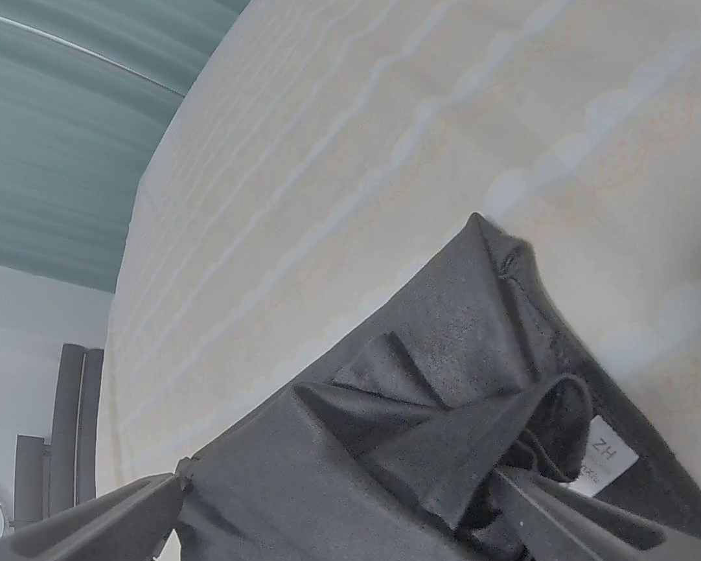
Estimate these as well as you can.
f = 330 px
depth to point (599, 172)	4.5 in
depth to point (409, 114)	7.8 in
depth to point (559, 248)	4.7 in
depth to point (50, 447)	54.9 in
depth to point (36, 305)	67.4 in
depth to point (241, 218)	13.0 in
